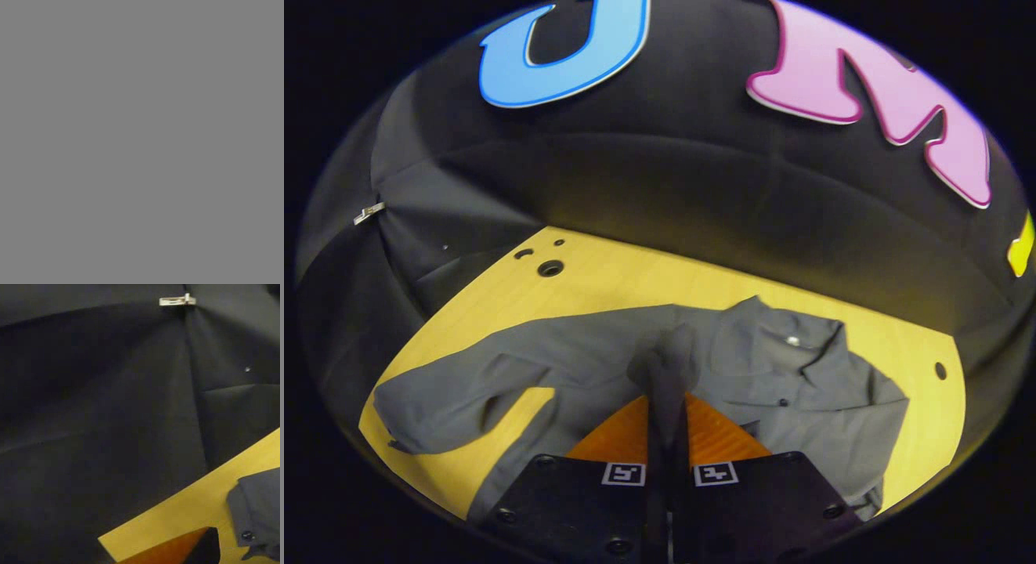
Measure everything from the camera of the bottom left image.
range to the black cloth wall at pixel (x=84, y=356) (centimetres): 60.6
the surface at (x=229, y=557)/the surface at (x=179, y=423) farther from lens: surface at (x=179, y=423)
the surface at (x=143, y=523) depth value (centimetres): 33.9
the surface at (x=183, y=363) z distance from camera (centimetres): 69.2
